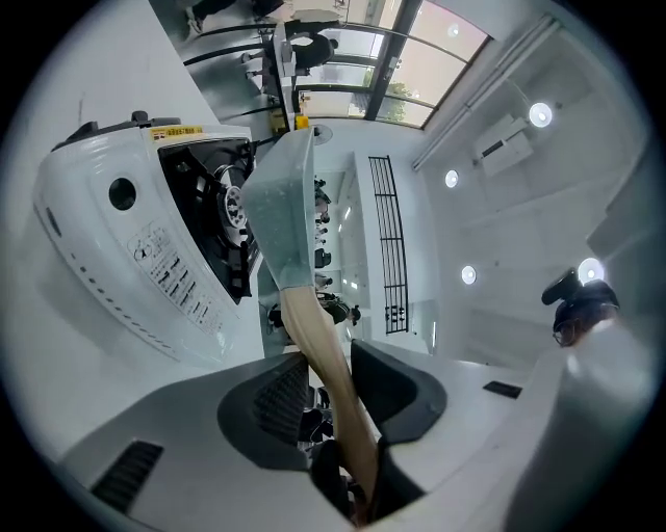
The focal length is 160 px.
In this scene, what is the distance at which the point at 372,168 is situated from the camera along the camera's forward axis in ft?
14.60

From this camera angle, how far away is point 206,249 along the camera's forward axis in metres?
0.16

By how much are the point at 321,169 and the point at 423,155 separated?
11.346ft

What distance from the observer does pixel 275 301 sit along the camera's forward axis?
9.877ft

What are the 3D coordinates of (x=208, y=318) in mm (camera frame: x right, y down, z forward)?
(-143, 61, 147)

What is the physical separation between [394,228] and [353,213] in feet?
4.63

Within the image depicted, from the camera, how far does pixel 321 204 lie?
136.94 inches

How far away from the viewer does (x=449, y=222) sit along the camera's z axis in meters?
4.15

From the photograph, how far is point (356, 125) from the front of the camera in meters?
3.33

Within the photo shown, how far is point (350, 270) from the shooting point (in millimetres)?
5371

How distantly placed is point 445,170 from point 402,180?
1420 mm

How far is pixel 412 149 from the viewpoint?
407.0 centimetres

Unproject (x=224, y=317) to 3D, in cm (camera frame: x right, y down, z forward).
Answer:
(-14.4, 6.9, 17.7)

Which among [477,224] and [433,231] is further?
[433,231]

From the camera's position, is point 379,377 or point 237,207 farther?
point 237,207

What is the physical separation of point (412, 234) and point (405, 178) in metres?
1.94

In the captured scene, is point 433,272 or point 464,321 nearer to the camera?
point 464,321

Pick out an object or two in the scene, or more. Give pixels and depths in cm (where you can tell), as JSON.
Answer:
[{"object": "stove", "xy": [125, 249]}, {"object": "pan", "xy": [279, 213]}, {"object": "handle", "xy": [321, 353], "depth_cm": 9.2}]
